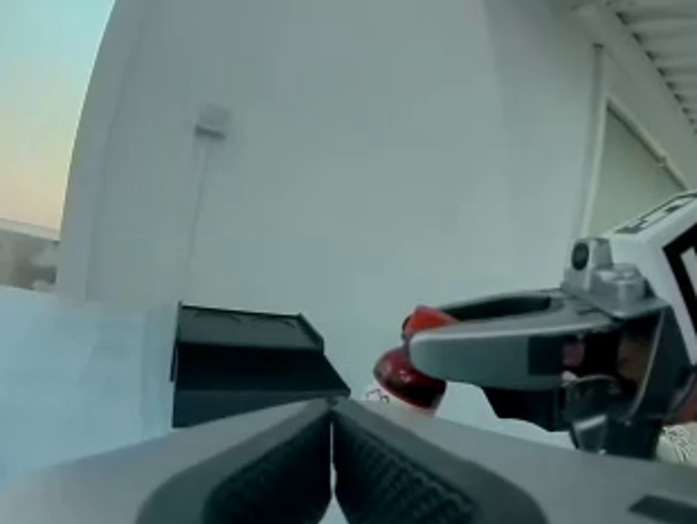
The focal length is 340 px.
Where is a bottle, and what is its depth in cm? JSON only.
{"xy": [408, 365], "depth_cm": 17.2}
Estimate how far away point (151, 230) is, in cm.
94.0
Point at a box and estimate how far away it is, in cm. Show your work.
Pixel: (248, 360)
Endpoints: (171, 367), (326, 359)
Apparent size = √((326 − 171)² + (367 − 359)²) = 155 px
Actual size ≈ 25.0 cm
Depth = focal length × actual size / apparent size = 340 × 25.0 / 155 = 54.8 cm
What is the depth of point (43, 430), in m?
0.28
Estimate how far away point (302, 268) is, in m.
1.13
